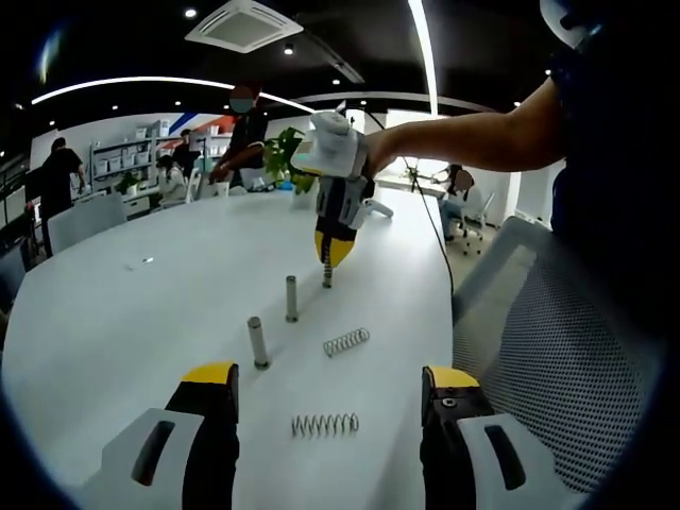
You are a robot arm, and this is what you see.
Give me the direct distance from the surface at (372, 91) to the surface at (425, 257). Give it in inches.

203.7 in

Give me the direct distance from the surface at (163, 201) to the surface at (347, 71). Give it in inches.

155.4 in

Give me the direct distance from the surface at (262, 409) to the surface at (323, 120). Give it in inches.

11.1 in

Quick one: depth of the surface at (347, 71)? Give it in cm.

320.1 cm

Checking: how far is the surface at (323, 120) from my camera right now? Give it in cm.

20.0 cm

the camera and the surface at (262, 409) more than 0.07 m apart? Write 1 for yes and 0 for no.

1

